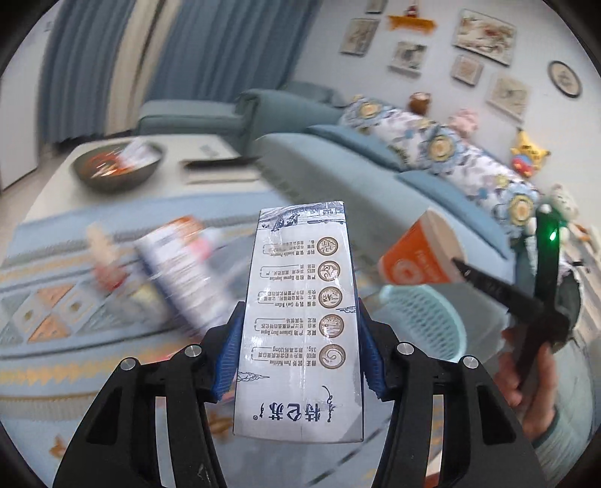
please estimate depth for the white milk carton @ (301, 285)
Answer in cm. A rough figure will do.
11 centimeters

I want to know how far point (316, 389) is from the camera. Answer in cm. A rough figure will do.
8 centimeters

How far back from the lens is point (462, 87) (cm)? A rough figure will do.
100 centimeters

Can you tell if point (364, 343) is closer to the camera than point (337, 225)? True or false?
True

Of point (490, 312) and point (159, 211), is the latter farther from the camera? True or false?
False

